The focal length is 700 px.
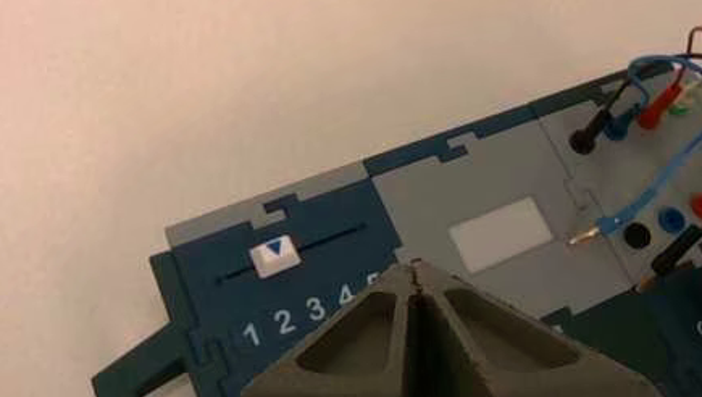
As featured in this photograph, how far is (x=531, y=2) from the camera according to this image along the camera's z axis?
1.666 ft

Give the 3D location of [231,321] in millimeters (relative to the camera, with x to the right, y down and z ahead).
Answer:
(-51, 53, 305)

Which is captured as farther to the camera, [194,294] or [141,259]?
[141,259]

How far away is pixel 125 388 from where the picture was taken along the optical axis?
28.8 cm

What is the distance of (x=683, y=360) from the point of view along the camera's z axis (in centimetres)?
33.0

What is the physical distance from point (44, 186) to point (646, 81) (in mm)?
348

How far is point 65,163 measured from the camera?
41.1cm

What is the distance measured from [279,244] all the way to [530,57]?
264 mm

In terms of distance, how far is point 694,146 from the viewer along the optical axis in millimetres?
375

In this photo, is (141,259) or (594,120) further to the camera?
(141,259)

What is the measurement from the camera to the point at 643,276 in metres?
0.343

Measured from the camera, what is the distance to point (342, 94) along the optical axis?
1.494 feet

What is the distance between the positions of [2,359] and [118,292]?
65mm

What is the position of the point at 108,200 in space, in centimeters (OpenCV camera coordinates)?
(-13.9, 0.1, 40.7)

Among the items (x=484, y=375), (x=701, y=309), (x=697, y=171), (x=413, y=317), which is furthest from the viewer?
(x=697, y=171)

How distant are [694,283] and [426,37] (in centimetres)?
23.8

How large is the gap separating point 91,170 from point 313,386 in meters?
0.360

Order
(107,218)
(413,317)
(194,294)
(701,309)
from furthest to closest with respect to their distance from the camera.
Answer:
(107,218) → (701,309) → (194,294) → (413,317)

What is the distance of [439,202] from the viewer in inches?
13.50

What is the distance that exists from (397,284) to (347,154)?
0.321 m

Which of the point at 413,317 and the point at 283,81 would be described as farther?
the point at 283,81

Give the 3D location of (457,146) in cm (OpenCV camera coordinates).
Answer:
(5.5, -2.7, 35.6)

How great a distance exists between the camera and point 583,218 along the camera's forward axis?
0.351 m
